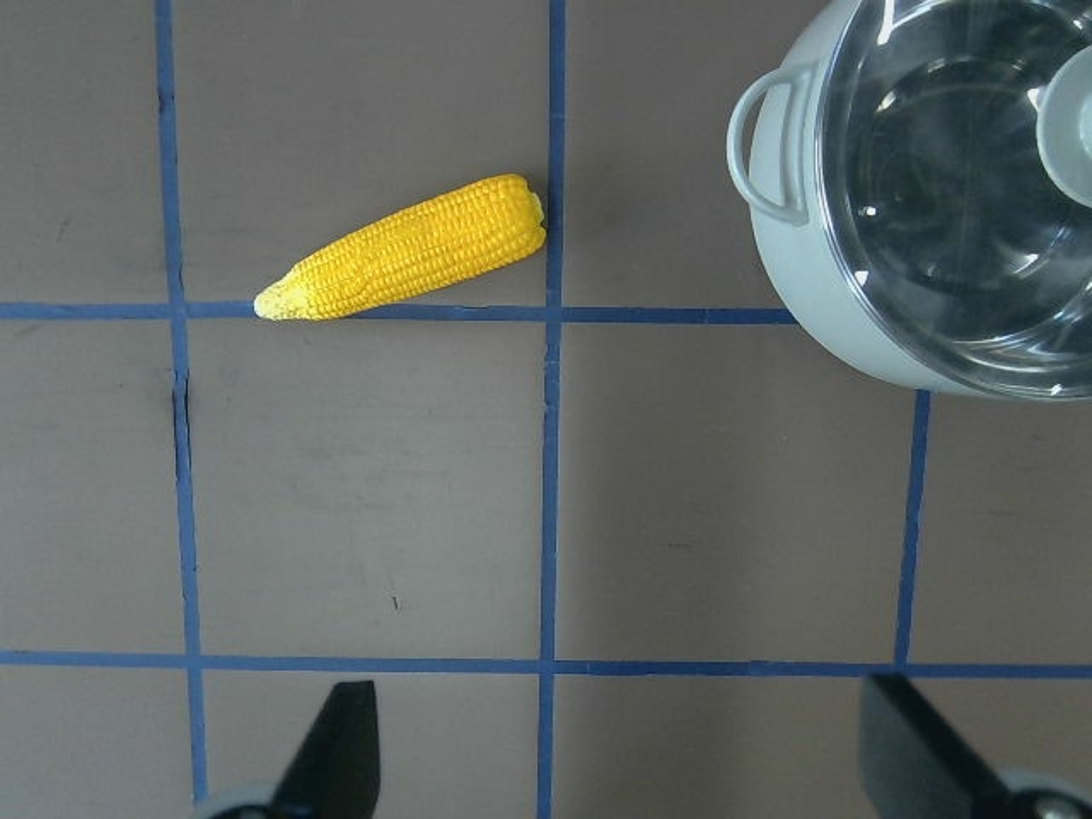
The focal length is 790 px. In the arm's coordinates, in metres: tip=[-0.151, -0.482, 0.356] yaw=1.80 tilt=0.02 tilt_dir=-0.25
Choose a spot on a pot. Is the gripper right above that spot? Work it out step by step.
Pot: at (930, 191)
Going straight down, the gripper lands at: (575, 431)
Offset right in the picture: about 0.196 m
Offset up in the picture: about 0.141 m
Picture right, in the arm's axes = (cos(yaw), sin(yaw)) = (cos(1.80), sin(1.80)) = (-0.227, 0.974)
Picture up, in the arm's axes = (-sin(yaw), cos(yaw)) = (-0.974, -0.227)
Move = offset right * picture right + offset up * picture up = 0.196 * (-0.227, 0.974) + 0.141 * (-0.974, -0.227) = (-0.182, 0.159) m
Target = tip + move = (-0.151, -0.482) + (-0.182, 0.159) = (-0.333, -0.323) m
Distance to move = sqrt((-0.182)^2 + 0.159^2) = 0.242 m
Lined up (within 0.02 m)? 0.242 >= 0.02, so no
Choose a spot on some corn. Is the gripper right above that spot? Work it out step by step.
Corn: at (483, 226)
Going straight down, the gripper lands at: (575, 431)
Offset right in the picture: about -0.052 m
Offset up in the picture: about 0.127 m
Picture right, in the arm's axes = (cos(yaw), sin(yaw)) = (cos(1.80), sin(1.80)) = (-0.227, 0.974)
Picture up, in the arm's axes = (-sin(yaw), cos(yaw)) = (-0.974, -0.227)
Move = offset right * picture right + offset up * picture up = -0.052 * (-0.227, 0.974) + 0.127 * (-0.974, -0.227) = (-0.112, -0.079) m
Target = tip + move = (-0.151, -0.482) + (-0.112, -0.079) = (-0.263, -0.561) m
Distance to move = sqrt((-0.112)^2 + (-0.079)^2) = 0.137 m
Lined up (within 0.02 m)? 0.137 >= 0.02, so no
